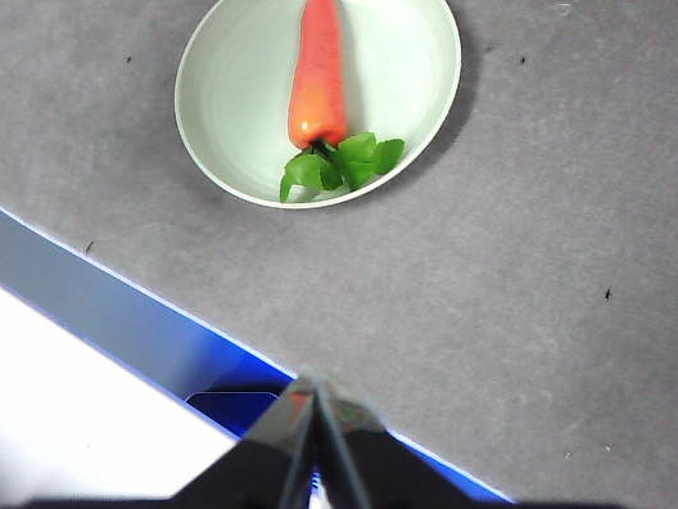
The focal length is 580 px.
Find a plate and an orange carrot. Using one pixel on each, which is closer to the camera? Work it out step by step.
Plate: pixel (399, 31), depth ≈ 40.4 cm
Orange carrot: pixel (316, 97), depth ≈ 36.6 cm
Compare the depths: 36.6 < 40.4
Closer to the camera: orange carrot
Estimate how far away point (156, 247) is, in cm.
40.9
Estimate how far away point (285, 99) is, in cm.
41.7
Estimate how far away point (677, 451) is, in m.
0.30
